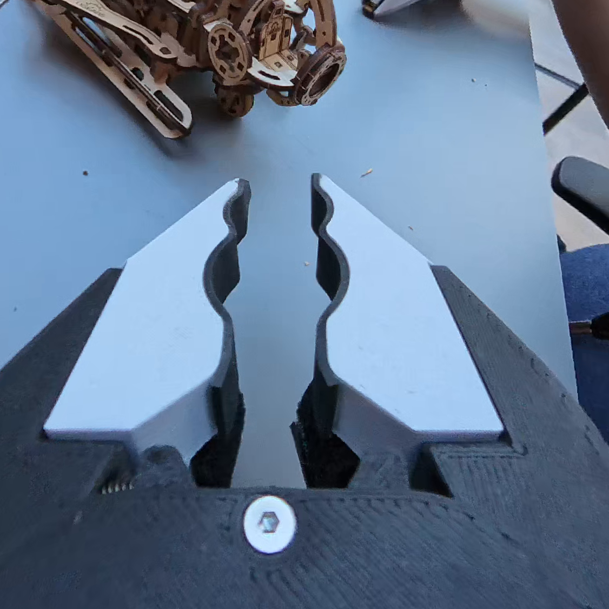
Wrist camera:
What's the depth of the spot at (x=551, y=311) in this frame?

Around 9.6 inches.

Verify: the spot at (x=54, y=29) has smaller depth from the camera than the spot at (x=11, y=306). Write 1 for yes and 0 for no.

0

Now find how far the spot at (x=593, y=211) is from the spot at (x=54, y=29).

Approximately 19.9 inches.

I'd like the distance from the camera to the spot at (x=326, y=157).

It's 8.8 inches away.

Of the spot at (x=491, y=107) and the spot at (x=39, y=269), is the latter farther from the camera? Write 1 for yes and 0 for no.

0

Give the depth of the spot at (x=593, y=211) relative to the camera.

It's 18.1 inches away.

